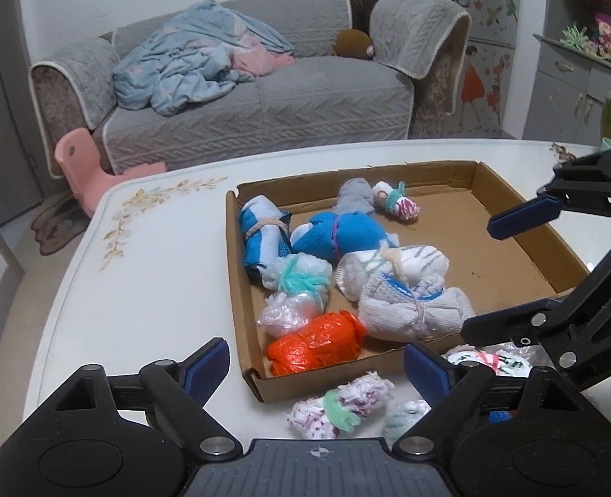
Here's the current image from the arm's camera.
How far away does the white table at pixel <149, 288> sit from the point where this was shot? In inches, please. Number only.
13.0

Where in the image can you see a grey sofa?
<252, 98>

